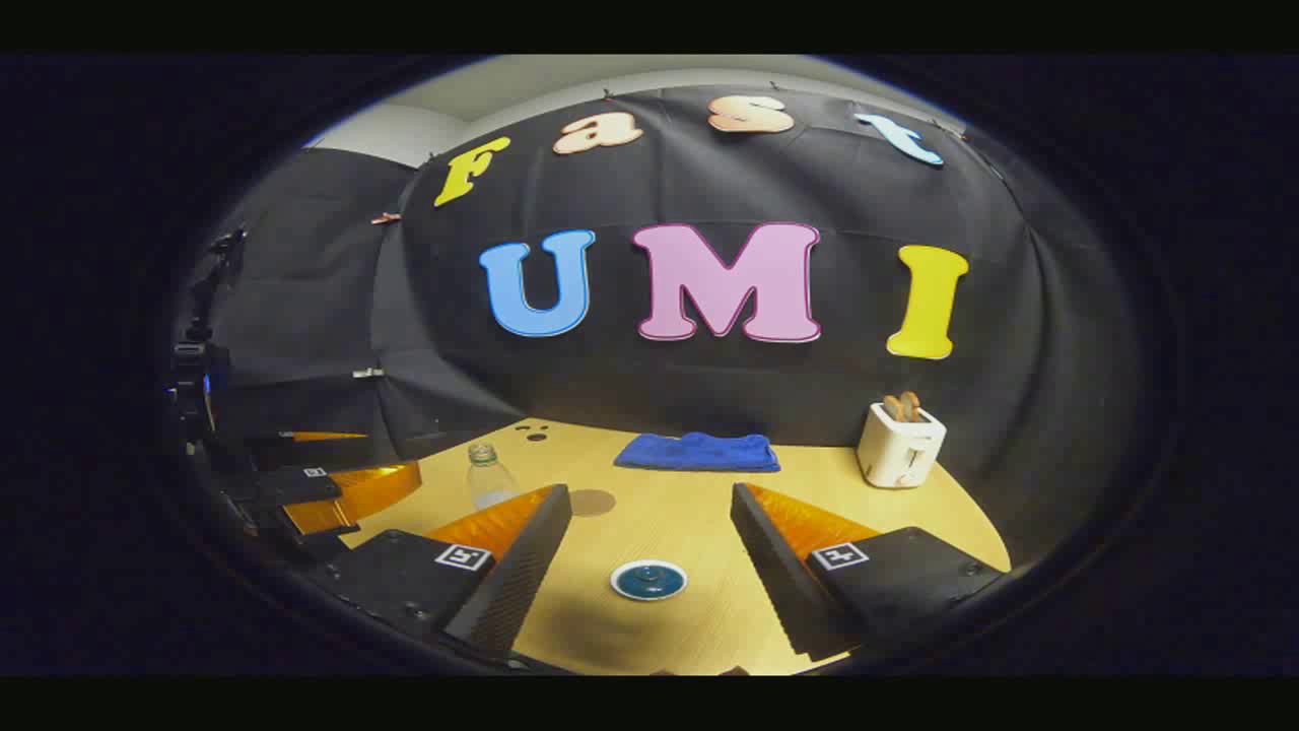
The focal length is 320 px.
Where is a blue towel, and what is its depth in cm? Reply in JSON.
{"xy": [701, 453], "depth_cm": 67.5}
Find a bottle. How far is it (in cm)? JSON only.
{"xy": [493, 488], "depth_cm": 29.2}
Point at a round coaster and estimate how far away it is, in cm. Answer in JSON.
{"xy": [646, 580], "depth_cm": 33.8}
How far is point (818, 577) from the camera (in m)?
0.064
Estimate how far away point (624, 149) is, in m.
0.595
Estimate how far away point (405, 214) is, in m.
0.804
